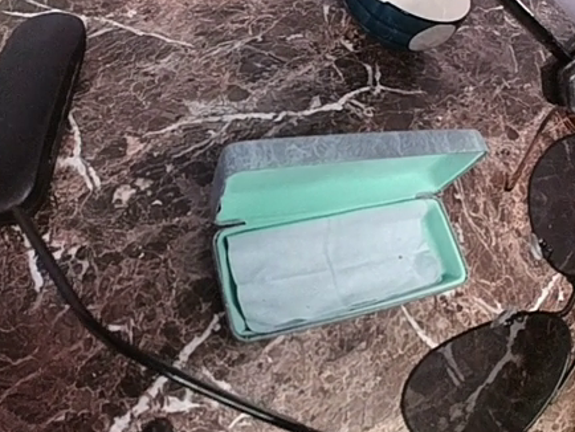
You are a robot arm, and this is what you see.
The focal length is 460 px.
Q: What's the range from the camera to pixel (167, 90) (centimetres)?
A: 30.9 cm
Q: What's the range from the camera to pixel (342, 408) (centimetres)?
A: 25.4 cm
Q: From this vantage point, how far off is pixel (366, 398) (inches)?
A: 10.2 in
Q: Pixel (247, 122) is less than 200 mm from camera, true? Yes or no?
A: no
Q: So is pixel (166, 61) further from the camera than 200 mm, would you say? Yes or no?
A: yes
